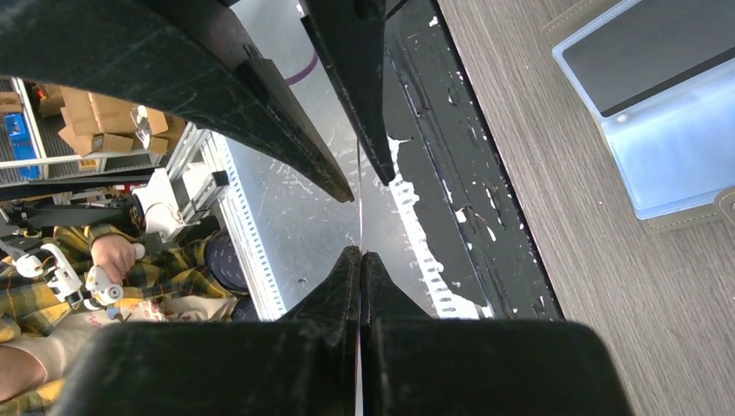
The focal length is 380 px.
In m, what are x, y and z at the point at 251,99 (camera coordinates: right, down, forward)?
(-0.027, -0.025, 0.086)

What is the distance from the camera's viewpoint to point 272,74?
112 mm

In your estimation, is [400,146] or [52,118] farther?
[52,118]

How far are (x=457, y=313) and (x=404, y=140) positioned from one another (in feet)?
0.612

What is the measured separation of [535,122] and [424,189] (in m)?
0.125

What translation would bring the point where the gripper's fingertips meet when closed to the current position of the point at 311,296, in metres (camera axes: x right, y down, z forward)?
(-0.011, 0.004, -0.058)

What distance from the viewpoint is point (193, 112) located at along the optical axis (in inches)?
3.16

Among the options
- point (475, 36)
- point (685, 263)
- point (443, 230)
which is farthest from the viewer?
point (443, 230)

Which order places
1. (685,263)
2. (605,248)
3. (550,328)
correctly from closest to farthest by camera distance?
1. (550,328)
2. (685,263)
3. (605,248)

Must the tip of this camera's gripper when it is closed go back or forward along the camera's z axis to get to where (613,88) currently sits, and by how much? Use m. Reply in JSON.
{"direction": "forward", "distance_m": 0.085}

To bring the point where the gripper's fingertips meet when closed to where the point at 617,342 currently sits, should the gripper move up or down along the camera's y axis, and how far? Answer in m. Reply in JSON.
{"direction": "down", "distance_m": 0.085}

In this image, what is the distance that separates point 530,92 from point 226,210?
0.604 metres

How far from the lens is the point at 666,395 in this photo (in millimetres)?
268

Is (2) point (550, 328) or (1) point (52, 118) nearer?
(2) point (550, 328)

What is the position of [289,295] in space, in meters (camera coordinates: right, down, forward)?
(-0.136, 0.147, 0.636)

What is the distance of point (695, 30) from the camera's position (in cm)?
20.0

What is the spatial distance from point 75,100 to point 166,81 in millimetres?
3637

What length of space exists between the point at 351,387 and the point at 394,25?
37.0cm

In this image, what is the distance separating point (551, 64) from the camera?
0.901ft

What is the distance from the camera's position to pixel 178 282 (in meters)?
0.899

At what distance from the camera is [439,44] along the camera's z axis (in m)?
0.336

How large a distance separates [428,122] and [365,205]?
134 mm

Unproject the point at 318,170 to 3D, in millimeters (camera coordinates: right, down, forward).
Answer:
(-16, -13, 120)

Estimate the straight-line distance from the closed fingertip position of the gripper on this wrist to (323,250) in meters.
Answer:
0.394

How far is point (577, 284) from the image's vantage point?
296 mm

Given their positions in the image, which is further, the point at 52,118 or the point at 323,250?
the point at 52,118

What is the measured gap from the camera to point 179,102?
0.250ft
